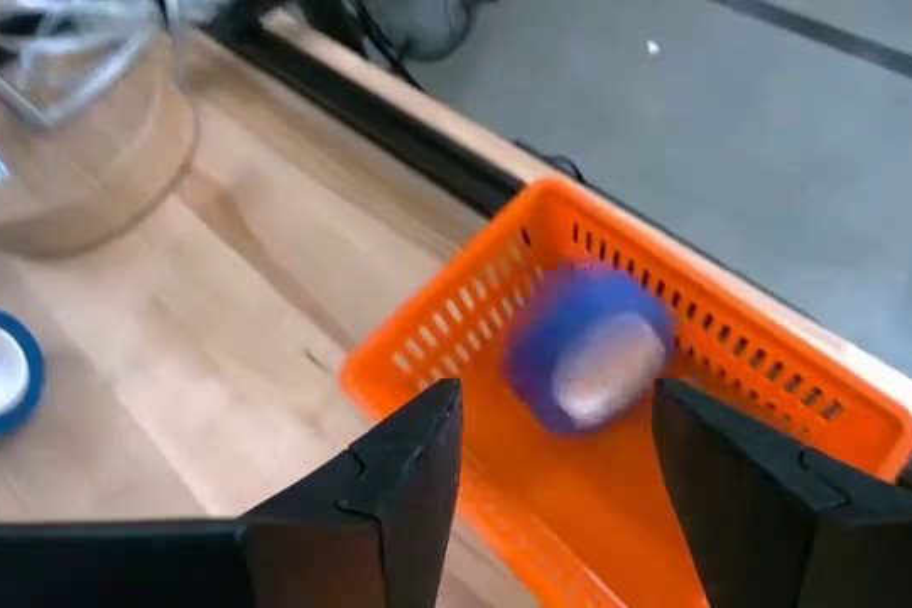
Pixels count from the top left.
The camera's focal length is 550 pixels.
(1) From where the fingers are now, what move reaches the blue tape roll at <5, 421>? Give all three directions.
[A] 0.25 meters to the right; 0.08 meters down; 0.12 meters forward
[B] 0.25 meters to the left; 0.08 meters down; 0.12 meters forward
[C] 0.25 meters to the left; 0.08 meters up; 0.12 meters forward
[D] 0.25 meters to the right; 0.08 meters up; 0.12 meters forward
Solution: [B] 0.25 meters to the left; 0.08 meters down; 0.12 meters forward
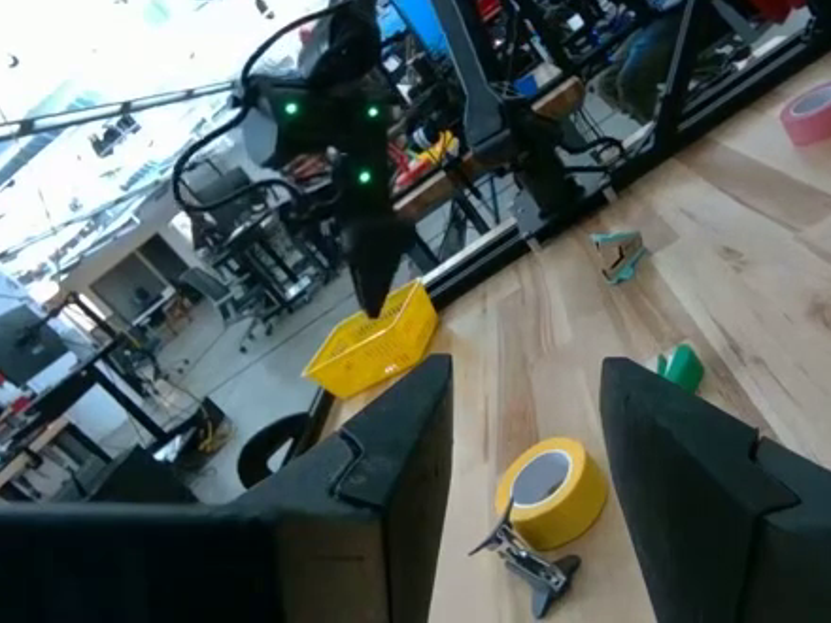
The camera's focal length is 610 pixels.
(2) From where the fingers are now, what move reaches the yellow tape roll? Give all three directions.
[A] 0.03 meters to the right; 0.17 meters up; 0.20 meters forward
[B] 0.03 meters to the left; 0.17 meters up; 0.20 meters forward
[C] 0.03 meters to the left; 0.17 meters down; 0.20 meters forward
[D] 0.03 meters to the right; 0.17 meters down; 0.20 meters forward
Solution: [D] 0.03 meters to the right; 0.17 meters down; 0.20 meters forward
